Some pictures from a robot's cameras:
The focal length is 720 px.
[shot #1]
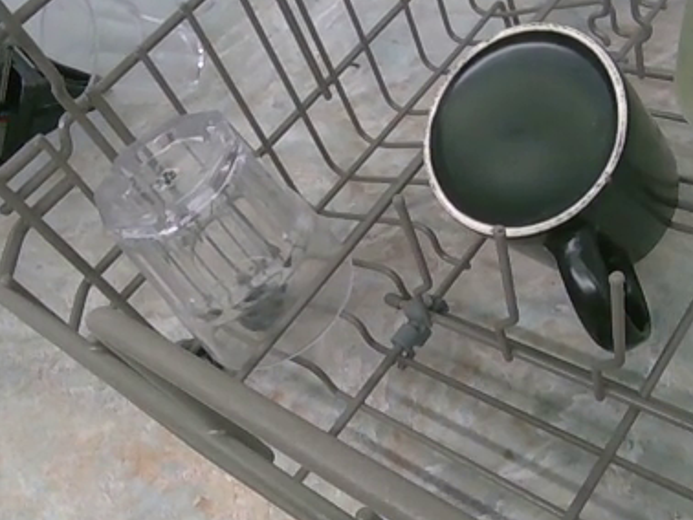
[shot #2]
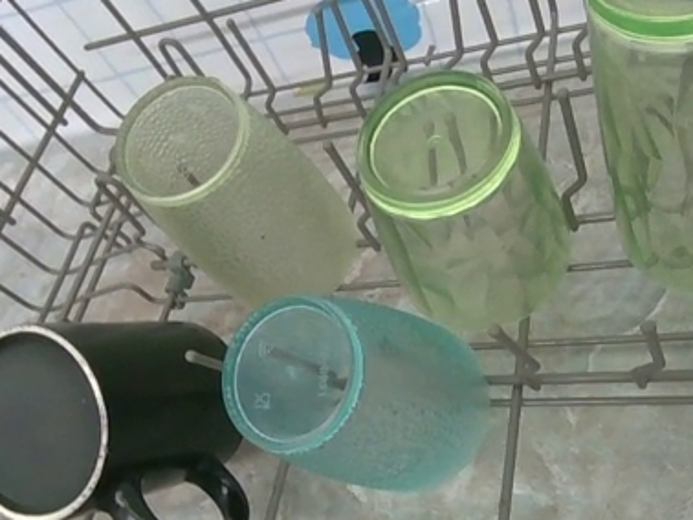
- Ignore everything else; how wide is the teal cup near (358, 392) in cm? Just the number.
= 6.4
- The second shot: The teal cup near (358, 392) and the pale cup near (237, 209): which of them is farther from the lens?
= pale cup
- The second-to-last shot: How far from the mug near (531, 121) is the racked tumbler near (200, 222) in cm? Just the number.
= 13.0
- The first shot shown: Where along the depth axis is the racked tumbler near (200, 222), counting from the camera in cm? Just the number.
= 27.3
